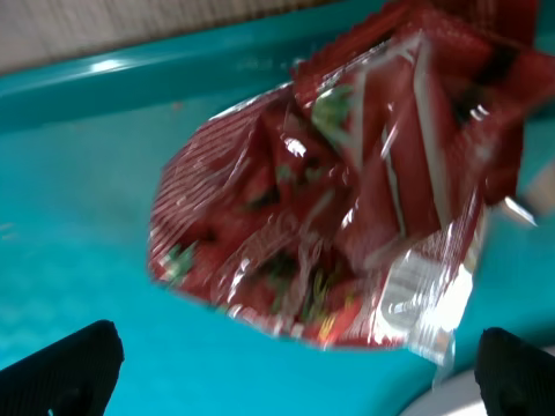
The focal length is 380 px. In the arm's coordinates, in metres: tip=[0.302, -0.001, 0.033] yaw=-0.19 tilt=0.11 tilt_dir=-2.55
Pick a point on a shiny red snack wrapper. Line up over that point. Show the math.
Shiny red snack wrapper: at (330, 185)
Going straight down, the gripper lands at: (299, 312)
Offset right in the image ~ 0.007 m
Offset up in the image ~ 0.038 m
Image right, in the arm's axes = (cos(yaw), sin(yaw)) = (cos(-0.19), sin(-0.19)) = (0.982, -0.189)
Image up, in the arm's axes = (-sin(yaw), cos(yaw)) = (0.189, 0.982)
Move = offset right * image right + offset up * image up = 0.007 * (0.982, -0.189) + 0.038 * (0.189, 0.982) = (0.014, 0.036) m
Target = tip + move = (0.302, -0.001) + (0.014, 0.036) = (0.316, 0.035) m
Distance to move = sqrt(0.014**2 + 0.036**2) = 0.039 m
Lined up before the move (within 0.02 m)? 0.039 >= 0.02, so no
